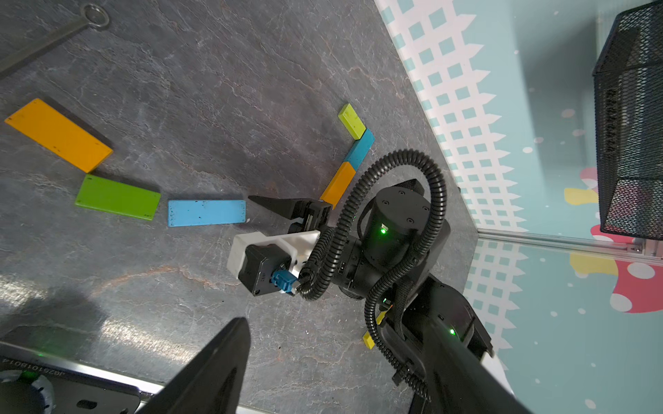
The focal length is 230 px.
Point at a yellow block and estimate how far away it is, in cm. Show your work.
Location: (348, 117)
Edges: (342, 108), (362, 135)
Size in pixels = √((362 − 342)² + (135 − 108)²) = 34 px
Real size ≈ 6.3 cm
Distance = focal length × real size / size in pixels = 230 × 6.3 / 34 = 42.6 cm
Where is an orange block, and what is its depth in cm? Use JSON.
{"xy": [332, 194], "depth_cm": 41.7}
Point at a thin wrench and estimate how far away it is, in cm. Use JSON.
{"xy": [93, 18], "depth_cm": 23.0}
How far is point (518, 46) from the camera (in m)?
0.475
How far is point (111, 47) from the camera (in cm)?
24.0
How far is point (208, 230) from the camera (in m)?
0.303
